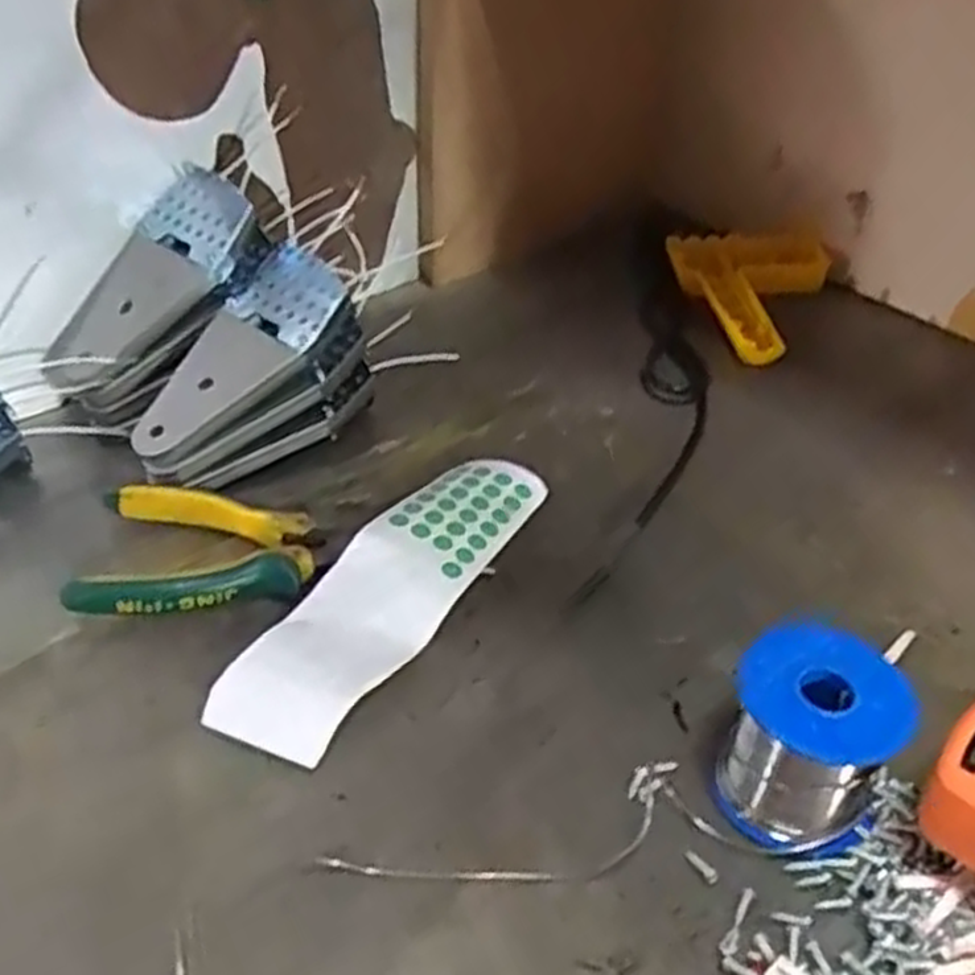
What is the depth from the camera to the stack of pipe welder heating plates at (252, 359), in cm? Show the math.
Edges: (339, 278), (150, 480)
Physical size across the view ~ 15.3 cm
Size in pixels = sqrt((339 - 150)**2 + (480 - 278)**2) = 277 px
Focal length ~ 990 px
Depth = focal length * physical size / size in pixels = 990 * 15.3 / 277 = 54.7 cm
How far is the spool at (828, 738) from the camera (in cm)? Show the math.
Edges: (809, 622), (809, 852)
Physical size across the view ~ 8.8 cm
Size in pixels = 852 - 622 = 230 px
Depth = focal length * physical size / size in pixels = 990 * 8.8 / 230 = 37.9 cm
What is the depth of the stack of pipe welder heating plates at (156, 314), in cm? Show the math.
Edges: (240, 192), (75, 402)
Physical size across the view ~ 15.3 cm
Size in pixels = sqrt((240 - 75)**2 + (402 - 192)**2) = 267 px
Depth = focal length * physical size / size in pixels = 990 * 15.3 / 267 = 56.7 cm
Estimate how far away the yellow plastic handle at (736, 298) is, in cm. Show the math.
Edges: (669, 260), (831, 260)
Physical size across the view ~ 11.7 cm
Size in pixels = 831 - 669 = 162 px
Depth = focal length * physical size / size in pixels = 990 * 11.7 / 162 = 71.5 cm
